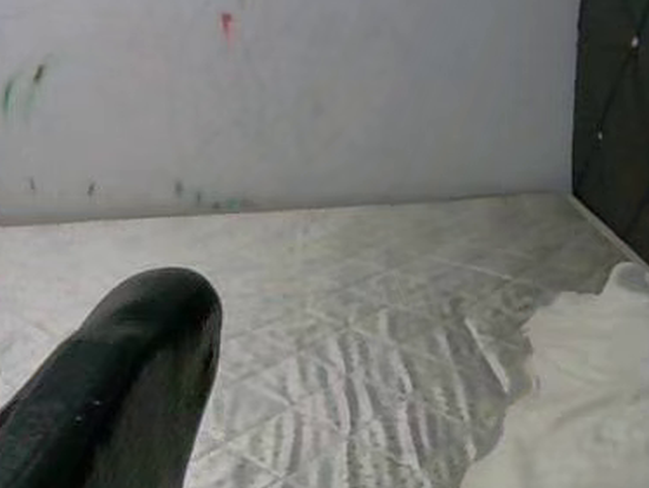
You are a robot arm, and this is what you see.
Give a pixel on the marked white wall, and its distance along the optical axis in mm.
x=269, y=13, 1388 mm
Say which is nearer to the lens: the spot at pixel x=453, y=341 or the spot at pixel x=405, y=285.
the spot at pixel x=453, y=341
